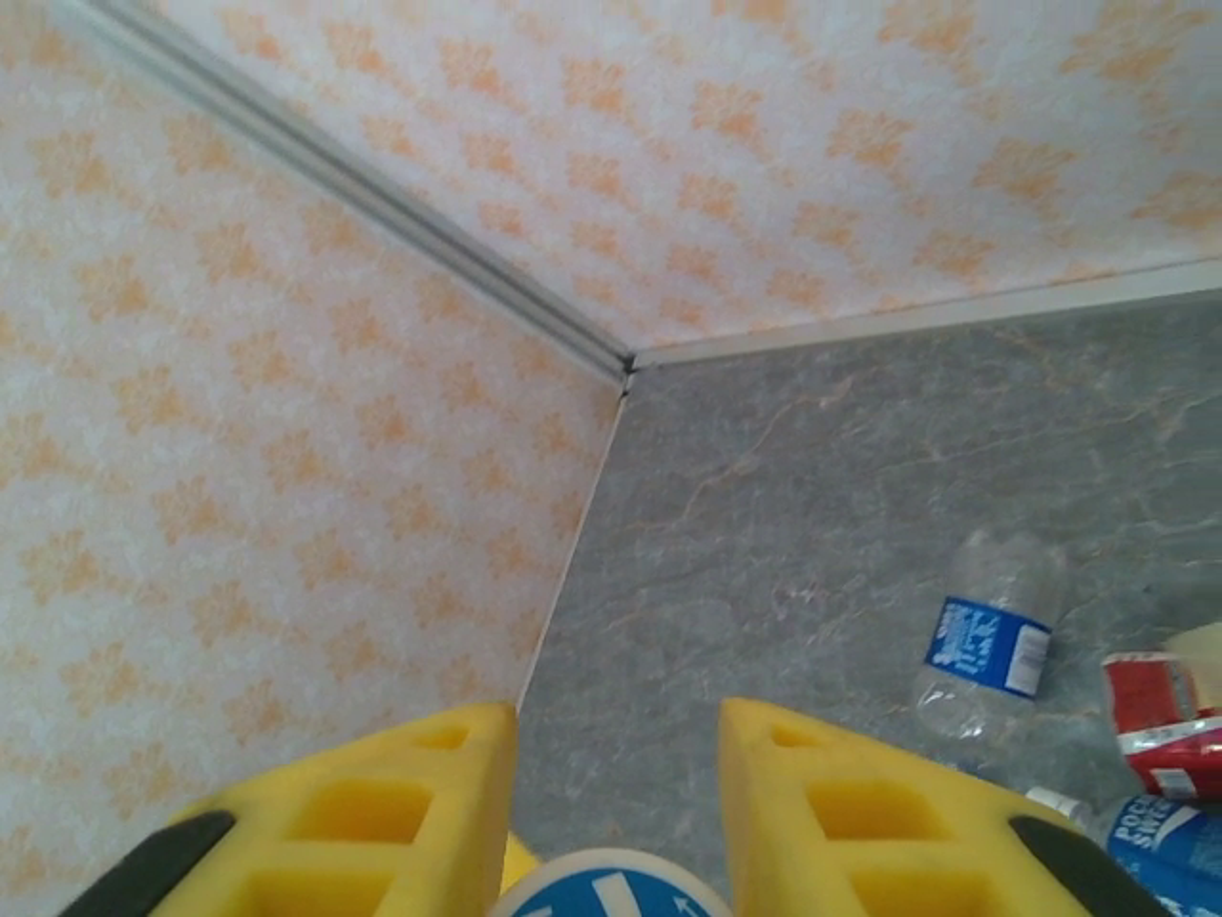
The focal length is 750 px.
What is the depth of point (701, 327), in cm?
78.3
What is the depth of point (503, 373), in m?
0.818
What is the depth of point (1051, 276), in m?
0.530
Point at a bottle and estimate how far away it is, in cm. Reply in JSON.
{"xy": [978, 679], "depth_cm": 39.1}
